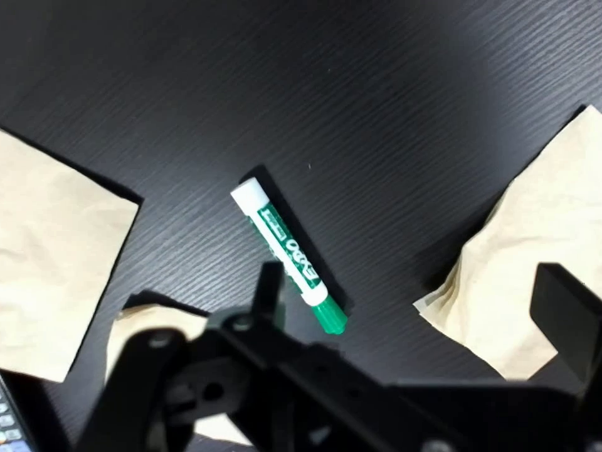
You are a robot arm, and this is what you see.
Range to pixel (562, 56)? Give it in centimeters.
Roughly 25.4 centimeters.
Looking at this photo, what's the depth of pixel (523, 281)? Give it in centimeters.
Roughly 29.9 centimeters.
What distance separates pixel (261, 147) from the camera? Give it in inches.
Roughly 11.5 inches.
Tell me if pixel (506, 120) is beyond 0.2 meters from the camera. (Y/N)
Y.
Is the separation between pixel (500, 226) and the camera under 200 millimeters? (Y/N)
N.
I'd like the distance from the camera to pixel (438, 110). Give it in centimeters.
Roughly 27.1 centimeters.
